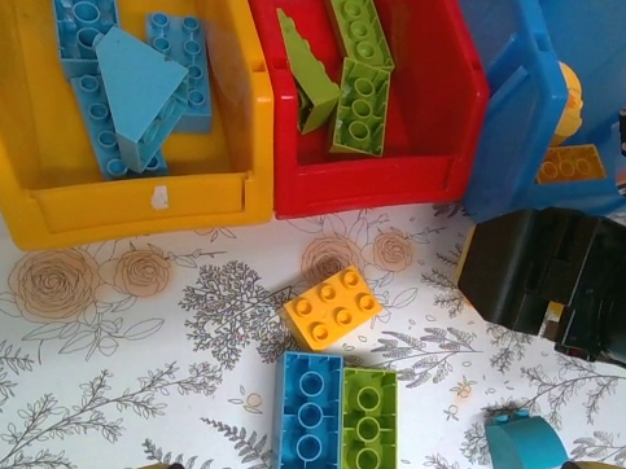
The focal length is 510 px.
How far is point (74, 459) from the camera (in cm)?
23.7
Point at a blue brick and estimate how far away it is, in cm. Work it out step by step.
Pixel: (311, 378)
Edge pixels: (273, 415), (339, 417)
Span in the image = √((339 − 273)² + (417 − 415)²) = 66 px
True span ≈ 3.5 cm
Distance = focal length × true span / span in the image = 510 × 3.5 / 66 = 27.0 cm
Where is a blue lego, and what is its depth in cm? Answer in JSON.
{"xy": [147, 84], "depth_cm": 23.3}
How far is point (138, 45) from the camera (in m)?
0.236
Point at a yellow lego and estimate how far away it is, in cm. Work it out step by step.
Pixel: (337, 305)
Edge pixels: (293, 334), (367, 286)
Span in the image = √((367 − 293)² + (334 − 286)²) = 88 px
True span ≈ 5.0 cm
Distance = focal length × true span / span in the image = 510 × 5.0 / 88 = 29.0 cm
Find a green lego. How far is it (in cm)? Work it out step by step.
Pixel: (368, 398)
Edge pixels: (343, 429), (396, 432)
Span in the image = √((396 − 343)² + (432 − 429)²) = 53 px
True span ≈ 2.9 cm
Distance = focal length × true span / span in the image = 510 × 2.9 / 53 = 27.9 cm
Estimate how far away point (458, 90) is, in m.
0.287
